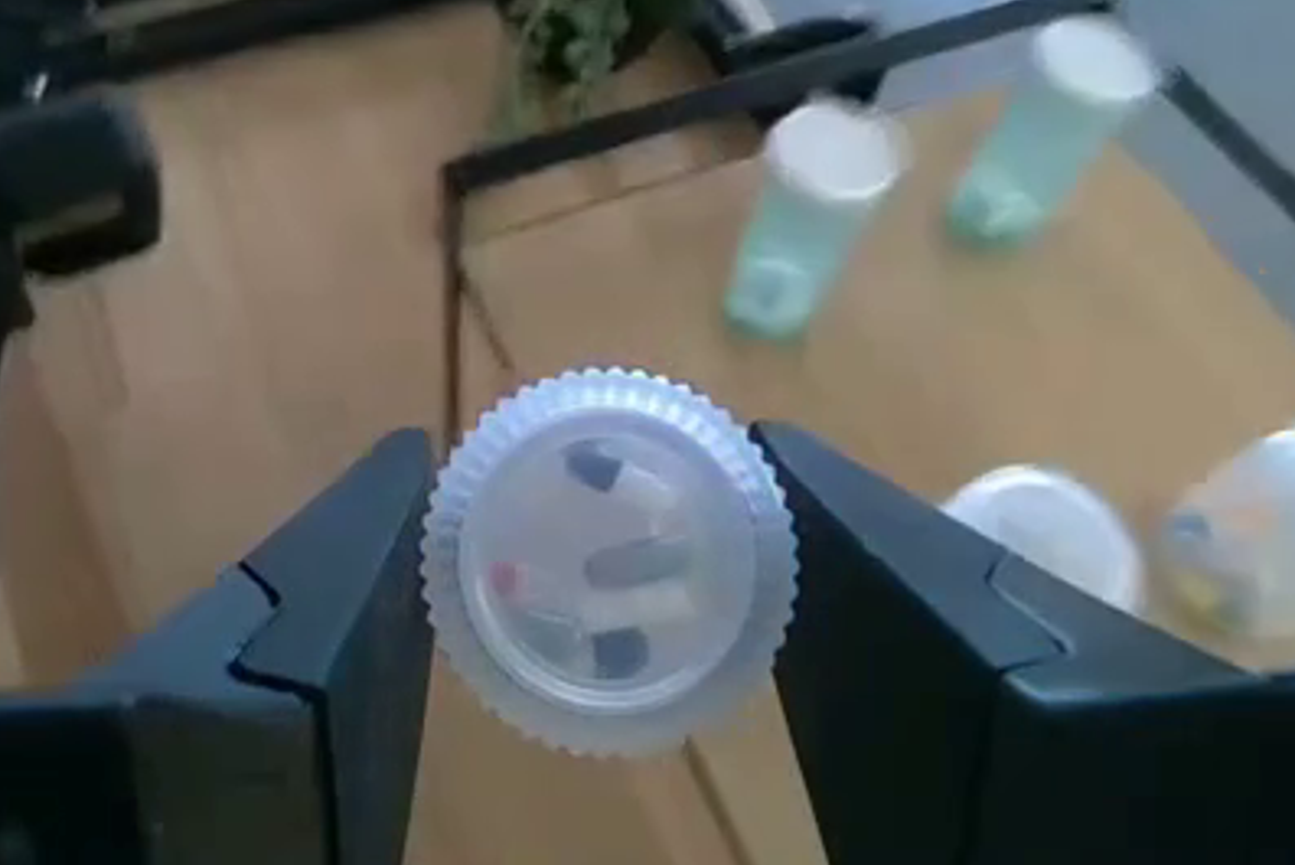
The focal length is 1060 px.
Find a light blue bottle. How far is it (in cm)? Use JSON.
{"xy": [1087, 89], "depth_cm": 23.5}
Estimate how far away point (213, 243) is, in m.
0.451
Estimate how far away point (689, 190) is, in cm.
29.2
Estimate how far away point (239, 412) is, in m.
0.408
